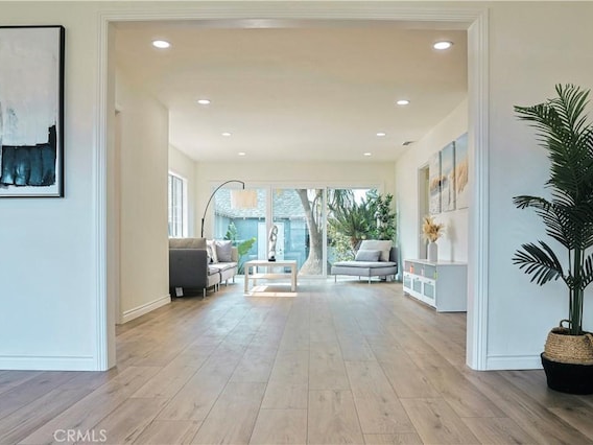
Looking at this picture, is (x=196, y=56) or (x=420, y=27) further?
(x=196, y=56)

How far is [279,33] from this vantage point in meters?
3.78

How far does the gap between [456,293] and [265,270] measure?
5.16 meters

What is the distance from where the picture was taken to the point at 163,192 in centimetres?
610

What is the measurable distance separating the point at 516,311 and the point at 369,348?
110 cm

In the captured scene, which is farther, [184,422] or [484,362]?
[484,362]

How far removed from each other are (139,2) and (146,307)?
334 centimetres

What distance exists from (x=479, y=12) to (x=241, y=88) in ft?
9.34

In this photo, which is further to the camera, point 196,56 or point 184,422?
point 196,56

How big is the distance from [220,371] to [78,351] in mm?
897

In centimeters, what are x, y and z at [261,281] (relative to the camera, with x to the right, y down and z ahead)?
(-67, 113, 916)

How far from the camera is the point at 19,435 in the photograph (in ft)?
6.61

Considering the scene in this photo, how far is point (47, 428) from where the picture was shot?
2.08 metres

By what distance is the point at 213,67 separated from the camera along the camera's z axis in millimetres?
4579

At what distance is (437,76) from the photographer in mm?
4743

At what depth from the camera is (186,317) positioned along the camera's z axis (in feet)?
16.5

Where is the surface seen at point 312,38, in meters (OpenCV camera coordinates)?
(0.13, -1.49, 3.85)

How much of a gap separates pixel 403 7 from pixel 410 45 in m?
1.09

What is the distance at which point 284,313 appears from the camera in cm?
524

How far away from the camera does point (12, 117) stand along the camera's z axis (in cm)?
302

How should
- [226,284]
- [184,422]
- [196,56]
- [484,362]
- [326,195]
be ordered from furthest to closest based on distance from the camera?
[326,195], [226,284], [196,56], [484,362], [184,422]

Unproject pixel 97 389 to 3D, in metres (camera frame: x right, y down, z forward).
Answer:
(-1.08, 0.91, 2.63)

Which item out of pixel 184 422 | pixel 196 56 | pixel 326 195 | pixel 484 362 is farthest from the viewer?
pixel 326 195
